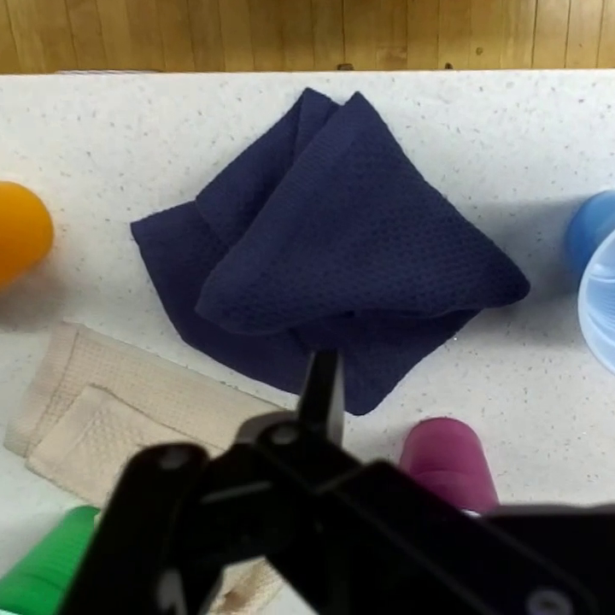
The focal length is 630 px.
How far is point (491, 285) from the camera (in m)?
0.376
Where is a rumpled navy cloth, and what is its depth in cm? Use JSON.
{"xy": [353, 248], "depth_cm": 35.1}
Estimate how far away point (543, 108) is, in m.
0.376
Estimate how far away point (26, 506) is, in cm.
50.5
